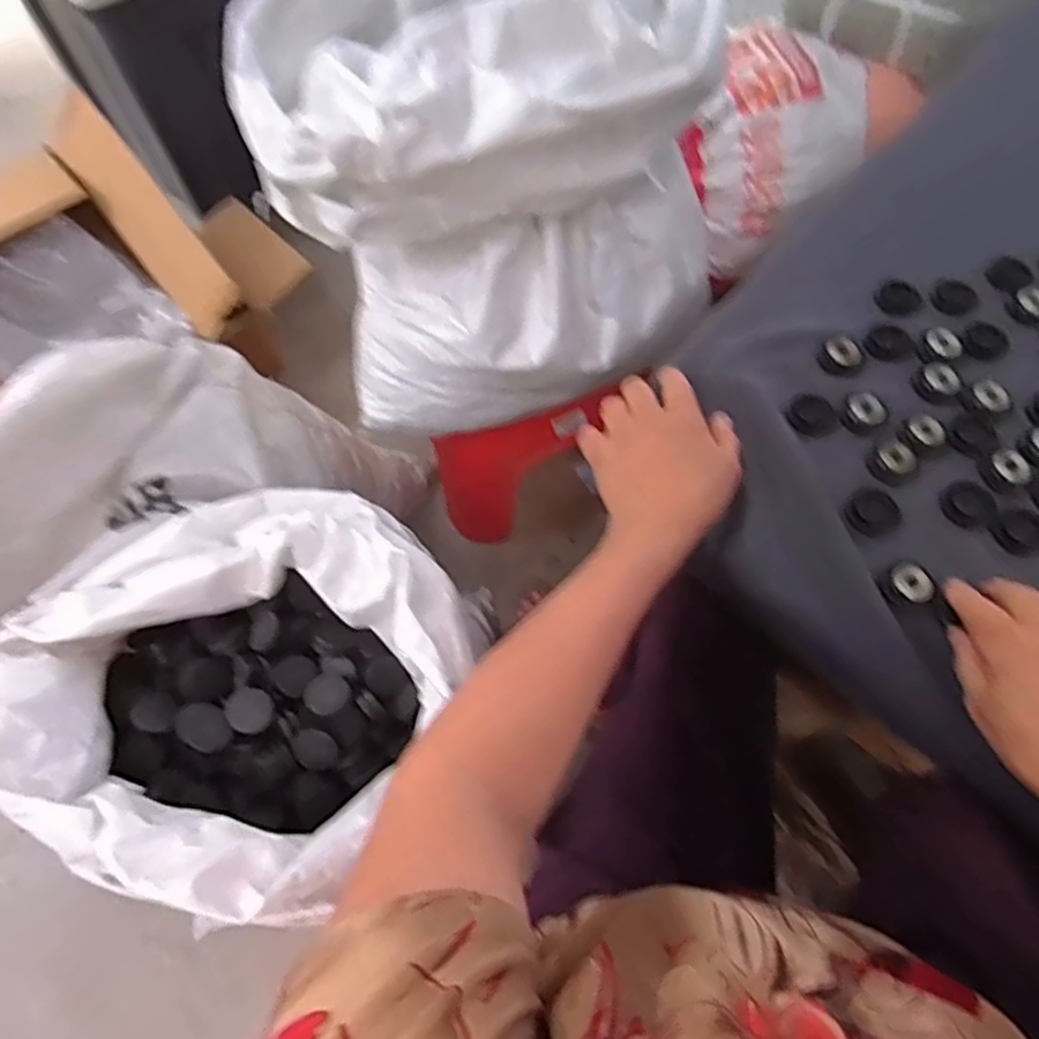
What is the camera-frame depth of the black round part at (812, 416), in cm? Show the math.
Edge pixels: (785, 416), (838, 416)
Physical size across the view ≈ 3.9 cm
Size in pixels = 838 - 785 = 53 px
Focal length ≈ 700 px
Depth = focal length · physical size / size in pixels = 700 · 3.9 / 53 = 51.5 cm
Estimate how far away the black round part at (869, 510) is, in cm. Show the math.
Edge pixels: (844, 512), (901, 513)
Physical size across the view ≈ 3.9 cm
Size in pixels = √((901 - 844)² + (513 - 512)²) = 57 px
Depth = focal length · physical size / size in pixels = 700 · 3.9 / 57 = 47.9 cm
